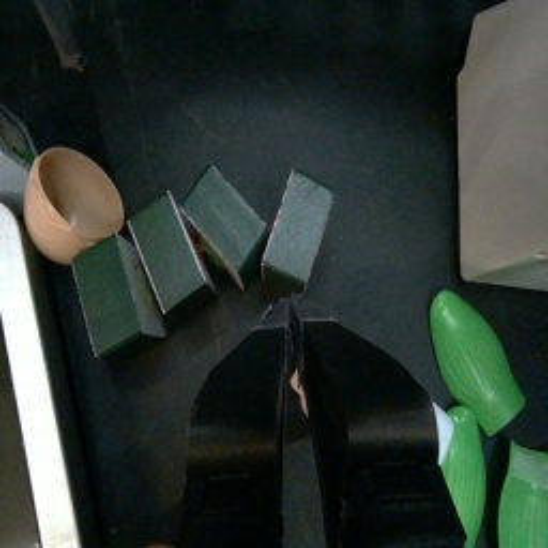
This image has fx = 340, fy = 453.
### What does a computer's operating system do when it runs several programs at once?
It shares the processor's time and the memory among the programs.

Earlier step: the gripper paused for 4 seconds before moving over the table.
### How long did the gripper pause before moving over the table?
The gripper paused for 4 seconds.

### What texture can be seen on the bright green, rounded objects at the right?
Lengthwise ridges or lines

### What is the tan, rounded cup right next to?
A dark green block

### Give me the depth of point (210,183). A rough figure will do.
150 millimetres

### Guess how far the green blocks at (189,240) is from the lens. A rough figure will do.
146 millimetres

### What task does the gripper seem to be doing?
Reaching for or arranging small blocks

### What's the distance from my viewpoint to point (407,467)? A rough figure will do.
71 millimetres

